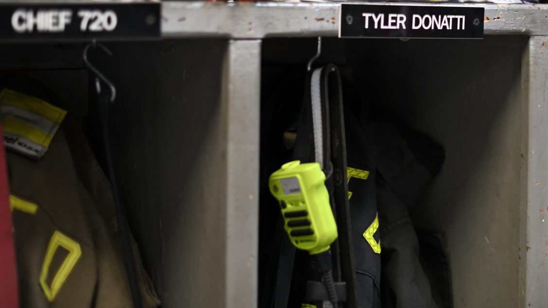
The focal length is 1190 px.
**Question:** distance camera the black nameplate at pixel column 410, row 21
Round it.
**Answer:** about 1.3 meters

